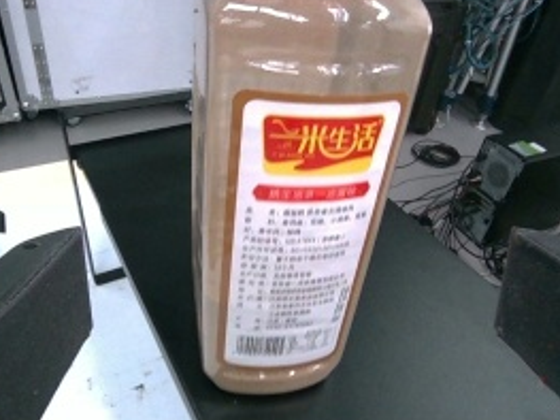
<question>Let me know the depth of pixel 522,103.</question>
<answer>Approx. 2.17 m.</answer>
<question>Let me know the depth of pixel 145,244.</question>
<answer>Approx. 0.29 m.</answer>
<question>Let me know the depth of pixel 486,237.</question>
<answer>Approx. 1.56 m.</answer>
